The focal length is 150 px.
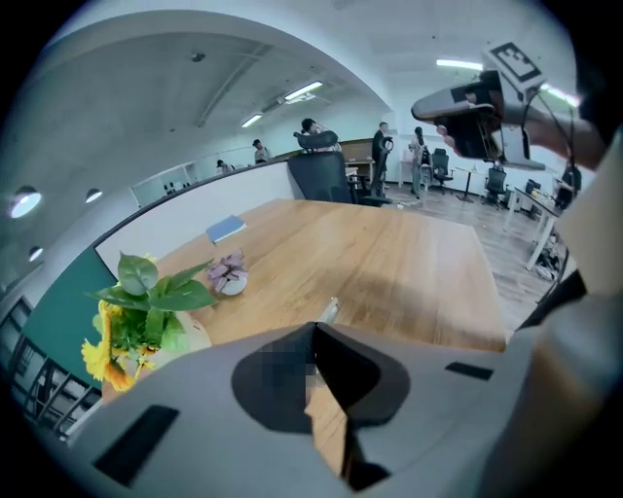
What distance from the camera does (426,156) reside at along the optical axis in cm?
266.7

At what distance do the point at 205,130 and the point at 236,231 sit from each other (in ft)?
16.415

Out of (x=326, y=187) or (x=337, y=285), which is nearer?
(x=337, y=285)

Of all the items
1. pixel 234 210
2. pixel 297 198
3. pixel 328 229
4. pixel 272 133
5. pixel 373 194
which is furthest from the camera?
pixel 272 133

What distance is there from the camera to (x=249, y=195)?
2.515 ft

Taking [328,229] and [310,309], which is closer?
[310,309]

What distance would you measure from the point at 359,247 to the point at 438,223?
32.4 cm

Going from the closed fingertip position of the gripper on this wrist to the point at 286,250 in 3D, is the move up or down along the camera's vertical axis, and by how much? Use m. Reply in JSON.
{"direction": "up", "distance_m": 0.051}

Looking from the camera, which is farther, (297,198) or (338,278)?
(297,198)

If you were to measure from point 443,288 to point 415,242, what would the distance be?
0.514 feet

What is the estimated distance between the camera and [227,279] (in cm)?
24.6

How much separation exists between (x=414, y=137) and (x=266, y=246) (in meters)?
4.721

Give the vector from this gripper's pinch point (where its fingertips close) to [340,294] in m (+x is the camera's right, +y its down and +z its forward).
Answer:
(0.043, 0.027, 0.144)

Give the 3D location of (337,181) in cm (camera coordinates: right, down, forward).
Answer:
(20.9, -55.6, 111.9)

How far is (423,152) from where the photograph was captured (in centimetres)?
263.6

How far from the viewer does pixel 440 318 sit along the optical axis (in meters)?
0.174

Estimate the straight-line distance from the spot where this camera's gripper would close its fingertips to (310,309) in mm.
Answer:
135

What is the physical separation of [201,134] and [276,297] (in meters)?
5.295

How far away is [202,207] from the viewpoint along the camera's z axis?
586 mm

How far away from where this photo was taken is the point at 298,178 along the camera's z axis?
93.8cm

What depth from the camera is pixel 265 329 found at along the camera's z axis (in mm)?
214

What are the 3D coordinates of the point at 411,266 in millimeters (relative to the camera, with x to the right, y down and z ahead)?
(215, 35, 279)

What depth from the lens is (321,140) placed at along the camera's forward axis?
930 mm

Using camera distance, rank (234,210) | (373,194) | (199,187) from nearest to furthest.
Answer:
1. (199,187)
2. (234,210)
3. (373,194)

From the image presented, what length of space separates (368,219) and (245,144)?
17.918 ft

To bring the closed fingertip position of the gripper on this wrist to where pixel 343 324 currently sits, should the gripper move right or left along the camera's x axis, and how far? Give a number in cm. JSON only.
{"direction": "right", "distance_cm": 4.0}

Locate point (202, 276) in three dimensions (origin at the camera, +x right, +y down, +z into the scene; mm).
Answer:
(-295, 74, 342)
